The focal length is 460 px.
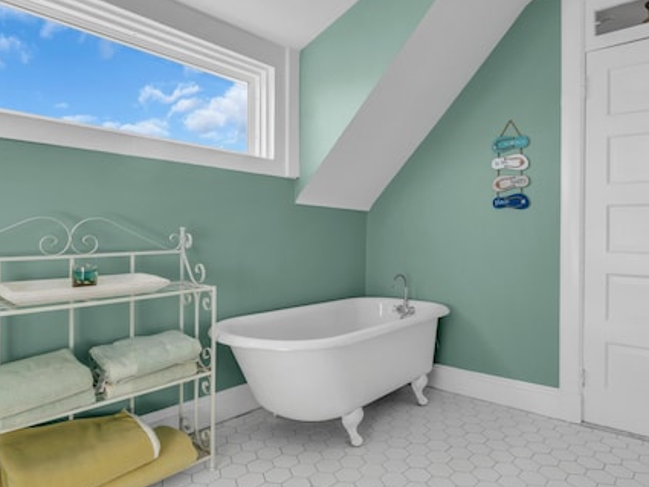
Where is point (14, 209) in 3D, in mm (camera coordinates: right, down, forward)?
(-1184, -128, 1849)

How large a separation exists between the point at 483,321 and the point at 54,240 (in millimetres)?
2284

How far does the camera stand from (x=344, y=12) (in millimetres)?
2556

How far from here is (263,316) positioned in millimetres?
2548

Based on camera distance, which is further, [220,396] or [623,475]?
[220,396]

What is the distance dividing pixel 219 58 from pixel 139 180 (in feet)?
2.81

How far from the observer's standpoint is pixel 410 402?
2.74 m

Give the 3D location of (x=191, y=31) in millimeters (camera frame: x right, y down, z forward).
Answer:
(-658, -1064, 2349)

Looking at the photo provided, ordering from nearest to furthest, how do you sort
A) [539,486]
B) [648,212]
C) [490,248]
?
[539,486], [648,212], [490,248]

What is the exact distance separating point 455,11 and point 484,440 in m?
2.17

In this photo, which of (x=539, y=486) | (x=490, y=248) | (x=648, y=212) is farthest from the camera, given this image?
(x=490, y=248)

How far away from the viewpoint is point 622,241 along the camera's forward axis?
2261 millimetres

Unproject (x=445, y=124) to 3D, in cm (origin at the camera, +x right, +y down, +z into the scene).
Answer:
(79, -77, 290)

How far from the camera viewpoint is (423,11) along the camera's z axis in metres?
2.18

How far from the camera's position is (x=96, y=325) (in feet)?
6.76

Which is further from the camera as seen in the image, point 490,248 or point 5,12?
point 490,248

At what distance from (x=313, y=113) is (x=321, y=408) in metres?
1.67

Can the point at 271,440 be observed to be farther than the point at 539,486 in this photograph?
Yes

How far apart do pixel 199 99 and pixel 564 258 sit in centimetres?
219

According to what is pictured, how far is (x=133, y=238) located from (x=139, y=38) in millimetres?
965

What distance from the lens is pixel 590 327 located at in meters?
2.35

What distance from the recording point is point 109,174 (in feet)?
6.88

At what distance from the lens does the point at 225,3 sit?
2337 millimetres
